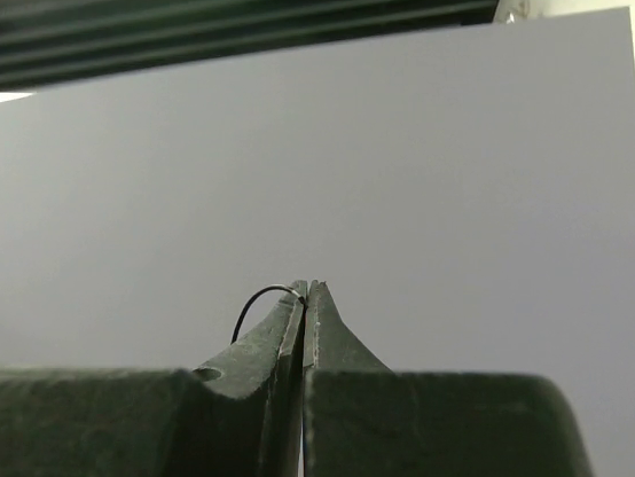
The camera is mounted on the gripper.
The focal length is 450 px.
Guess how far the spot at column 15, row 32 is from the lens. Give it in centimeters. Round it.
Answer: 207cm
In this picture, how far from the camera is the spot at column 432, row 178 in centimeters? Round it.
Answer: 59cm
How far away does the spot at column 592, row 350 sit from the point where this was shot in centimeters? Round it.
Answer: 58cm
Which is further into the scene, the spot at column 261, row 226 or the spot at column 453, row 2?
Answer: the spot at column 453, row 2
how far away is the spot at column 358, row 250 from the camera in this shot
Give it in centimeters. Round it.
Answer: 62cm
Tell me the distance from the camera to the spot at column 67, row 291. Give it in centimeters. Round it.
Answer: 70cm
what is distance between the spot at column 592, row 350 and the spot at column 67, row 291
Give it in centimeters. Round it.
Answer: 76cm
